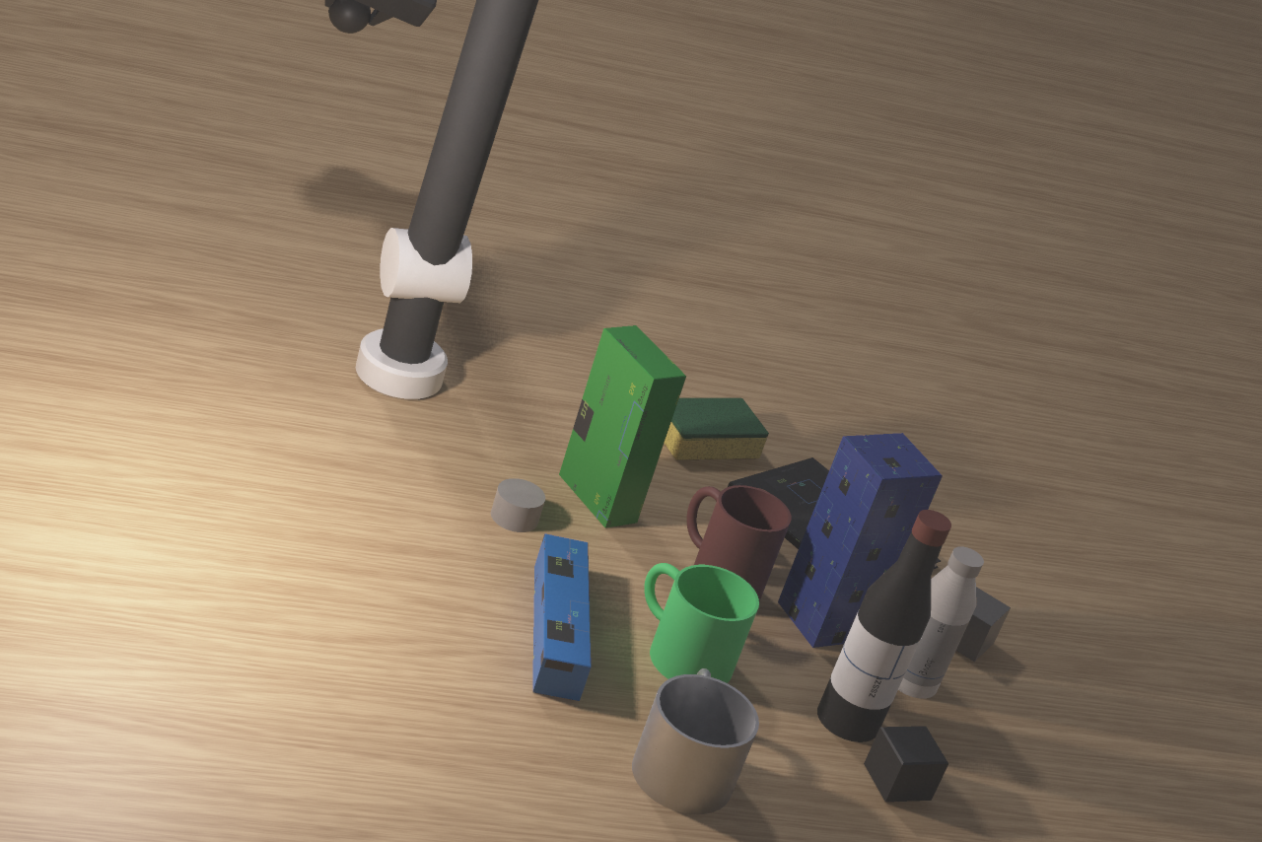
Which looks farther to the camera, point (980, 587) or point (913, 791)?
point (980, 587)

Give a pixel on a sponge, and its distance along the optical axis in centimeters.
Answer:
[715, 430], 208.1 centimeters

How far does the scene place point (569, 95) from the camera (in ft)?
9.304

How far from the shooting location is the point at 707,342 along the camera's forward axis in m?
2.316

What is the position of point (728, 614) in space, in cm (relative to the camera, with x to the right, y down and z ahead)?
(9.0, 17.9, 179.7)

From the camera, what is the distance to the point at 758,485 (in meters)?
2.061

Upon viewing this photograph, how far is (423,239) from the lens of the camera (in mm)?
1944

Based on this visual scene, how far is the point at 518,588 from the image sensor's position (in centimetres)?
181.3

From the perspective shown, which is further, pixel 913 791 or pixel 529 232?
pixel 529 232

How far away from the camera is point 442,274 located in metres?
1.966

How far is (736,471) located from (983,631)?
1.107 ft

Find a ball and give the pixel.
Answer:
(349, 16)

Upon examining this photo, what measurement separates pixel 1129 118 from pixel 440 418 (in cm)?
186.0

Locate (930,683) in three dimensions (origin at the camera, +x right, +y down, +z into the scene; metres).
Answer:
(0.282, 0.248, 1.831)

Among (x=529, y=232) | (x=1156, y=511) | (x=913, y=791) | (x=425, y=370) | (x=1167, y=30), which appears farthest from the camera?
(x=1167, y=30)

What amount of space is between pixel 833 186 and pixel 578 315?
674mm

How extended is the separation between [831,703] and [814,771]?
0.073 meters

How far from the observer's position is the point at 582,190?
257.5cm

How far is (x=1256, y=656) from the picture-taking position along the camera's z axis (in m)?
2.063
